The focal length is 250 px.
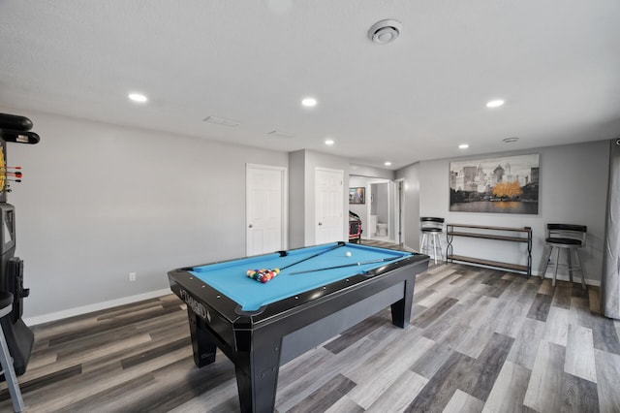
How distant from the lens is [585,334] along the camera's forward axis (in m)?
2.59

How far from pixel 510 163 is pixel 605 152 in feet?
3.97

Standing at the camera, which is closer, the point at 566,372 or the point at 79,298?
the point at 566,372

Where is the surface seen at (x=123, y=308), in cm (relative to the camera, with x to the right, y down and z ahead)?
(-237, 130, 320)

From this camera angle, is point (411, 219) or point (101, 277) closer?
point (101, 277)

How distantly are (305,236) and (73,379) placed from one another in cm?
349

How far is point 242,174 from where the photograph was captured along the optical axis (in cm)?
444

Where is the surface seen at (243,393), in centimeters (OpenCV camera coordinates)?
(-39, 109, 148)

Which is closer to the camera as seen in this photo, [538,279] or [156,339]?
[156,339]

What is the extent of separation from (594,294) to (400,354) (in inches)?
143

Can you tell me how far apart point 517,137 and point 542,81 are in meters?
2.19

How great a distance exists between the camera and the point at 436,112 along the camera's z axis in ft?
9.16

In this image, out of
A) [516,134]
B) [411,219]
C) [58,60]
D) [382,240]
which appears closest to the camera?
[58,60]

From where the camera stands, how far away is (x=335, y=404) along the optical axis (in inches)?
67.0

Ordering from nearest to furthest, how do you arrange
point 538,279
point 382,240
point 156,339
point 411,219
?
point 156,339
point 538,279
point 411,219
point 382,240

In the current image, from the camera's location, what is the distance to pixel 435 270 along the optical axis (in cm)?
488

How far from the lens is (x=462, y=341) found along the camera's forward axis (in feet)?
8.13

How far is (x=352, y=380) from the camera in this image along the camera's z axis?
6.38ft

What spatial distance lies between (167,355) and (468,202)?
580 cm

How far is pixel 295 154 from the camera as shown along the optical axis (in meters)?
5.00

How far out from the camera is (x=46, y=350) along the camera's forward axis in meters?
2.30

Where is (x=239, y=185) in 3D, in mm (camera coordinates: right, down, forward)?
(-1227, -364, 4406)

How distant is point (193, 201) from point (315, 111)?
92.7 inches
